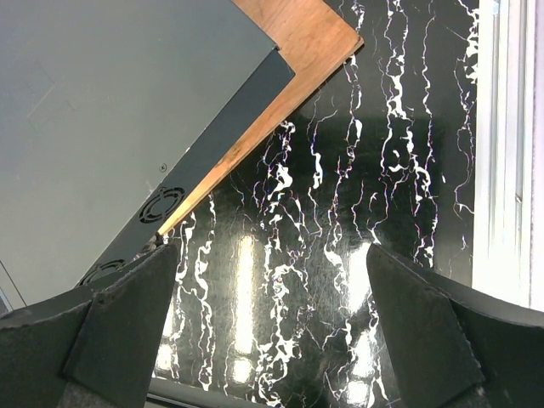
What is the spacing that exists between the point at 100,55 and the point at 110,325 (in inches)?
8.25

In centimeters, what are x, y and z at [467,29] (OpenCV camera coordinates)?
(25.5, -23.6, 43.5)

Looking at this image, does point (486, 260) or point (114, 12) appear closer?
point (114, 12)

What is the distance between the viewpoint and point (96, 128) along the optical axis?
23.0cm

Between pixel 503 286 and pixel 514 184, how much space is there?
132mm

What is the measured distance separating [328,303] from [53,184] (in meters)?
0.371

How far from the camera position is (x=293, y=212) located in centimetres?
50.2

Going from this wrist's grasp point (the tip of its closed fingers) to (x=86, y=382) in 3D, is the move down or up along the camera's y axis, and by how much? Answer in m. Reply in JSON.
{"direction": "down", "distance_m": 0.022}

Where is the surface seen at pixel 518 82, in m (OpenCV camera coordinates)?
(0.314, -0.162, 0.424)

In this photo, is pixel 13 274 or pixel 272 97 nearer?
pixel 272 97

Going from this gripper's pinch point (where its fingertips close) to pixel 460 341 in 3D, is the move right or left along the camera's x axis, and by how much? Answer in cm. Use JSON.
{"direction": "right", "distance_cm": 4.4}

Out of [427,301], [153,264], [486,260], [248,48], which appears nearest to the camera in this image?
[427,301]

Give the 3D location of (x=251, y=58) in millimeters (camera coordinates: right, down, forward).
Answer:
(-14, -84, 187)

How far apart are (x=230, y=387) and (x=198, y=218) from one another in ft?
0.905

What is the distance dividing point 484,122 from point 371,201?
17.5cm

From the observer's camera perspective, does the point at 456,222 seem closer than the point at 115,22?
No

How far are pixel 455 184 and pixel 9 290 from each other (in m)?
0.489

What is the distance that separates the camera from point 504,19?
431 mm

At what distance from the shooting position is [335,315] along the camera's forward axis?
47.6 cm

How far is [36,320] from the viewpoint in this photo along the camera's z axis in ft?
0.222

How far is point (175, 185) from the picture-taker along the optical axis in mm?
225

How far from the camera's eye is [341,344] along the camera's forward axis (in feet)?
1.546

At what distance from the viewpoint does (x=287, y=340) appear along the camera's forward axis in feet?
1.631

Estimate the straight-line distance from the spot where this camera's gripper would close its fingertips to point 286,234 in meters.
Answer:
0.357

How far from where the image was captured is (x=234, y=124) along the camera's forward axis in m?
0.216

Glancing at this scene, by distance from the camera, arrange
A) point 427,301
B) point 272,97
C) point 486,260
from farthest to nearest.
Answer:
point 486,260 > point 272,97 > point 427,301

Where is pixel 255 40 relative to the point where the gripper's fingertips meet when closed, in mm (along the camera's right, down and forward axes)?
(-9, -114, 37)
